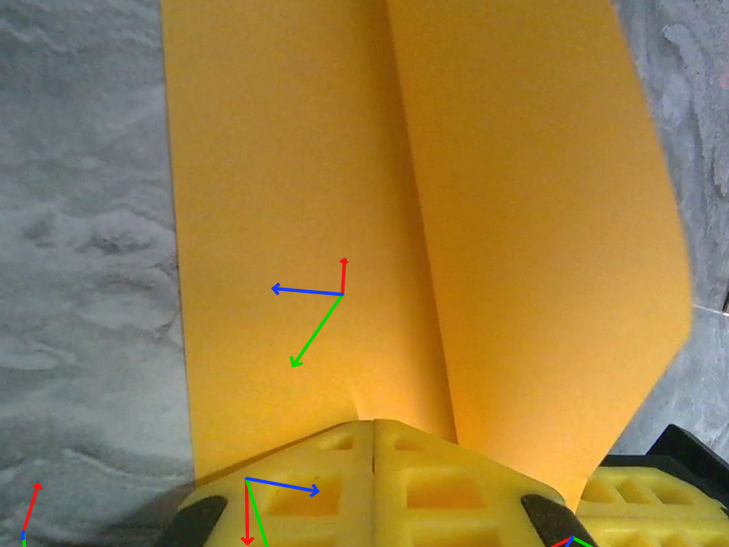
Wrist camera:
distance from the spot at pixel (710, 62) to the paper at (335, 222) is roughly 167 millimeters
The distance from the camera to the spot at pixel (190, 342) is 64 millimeters.
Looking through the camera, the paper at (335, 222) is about 74 millimeters away.
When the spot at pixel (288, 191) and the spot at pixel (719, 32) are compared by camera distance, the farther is the spot at pixel (719, 32).
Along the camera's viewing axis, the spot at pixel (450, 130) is 78 millimeters out.
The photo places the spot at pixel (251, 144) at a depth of 63 millimeters.
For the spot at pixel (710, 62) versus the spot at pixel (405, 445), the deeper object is the spot at pixel (710, 62).
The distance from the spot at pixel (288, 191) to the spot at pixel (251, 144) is 9 millimeters.
